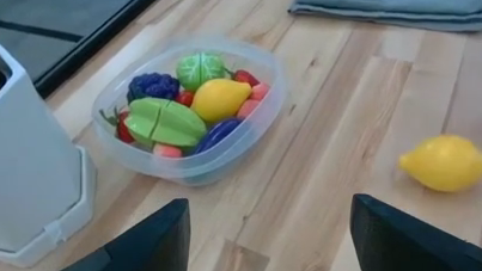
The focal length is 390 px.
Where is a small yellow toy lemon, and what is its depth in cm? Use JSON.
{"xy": [445, 164], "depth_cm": 28.7}
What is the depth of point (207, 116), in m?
0.373
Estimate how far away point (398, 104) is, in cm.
37.6
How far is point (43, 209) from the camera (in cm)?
31.4
